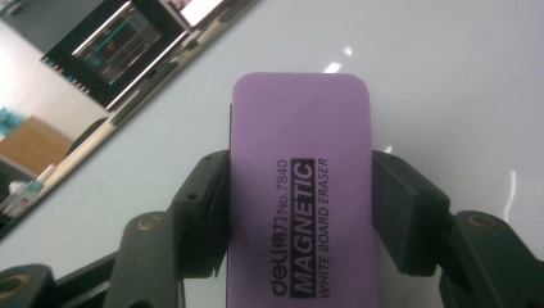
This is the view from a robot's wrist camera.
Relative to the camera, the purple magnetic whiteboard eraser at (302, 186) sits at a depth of four inches.
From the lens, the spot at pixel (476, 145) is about five inches away.
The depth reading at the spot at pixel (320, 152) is four inches.
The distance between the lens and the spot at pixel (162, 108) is five inches.
